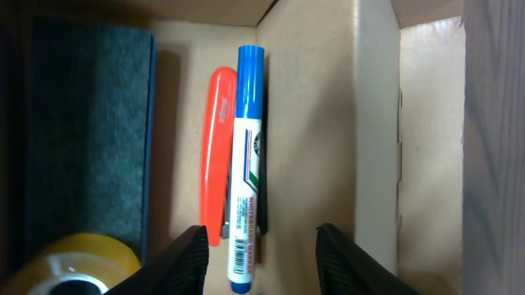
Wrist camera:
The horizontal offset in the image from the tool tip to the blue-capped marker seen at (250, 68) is 0.5 cm to the left.
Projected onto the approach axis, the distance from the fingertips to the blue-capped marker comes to 7.4 cm.
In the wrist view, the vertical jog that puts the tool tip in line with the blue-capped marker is 5.0 cm up.
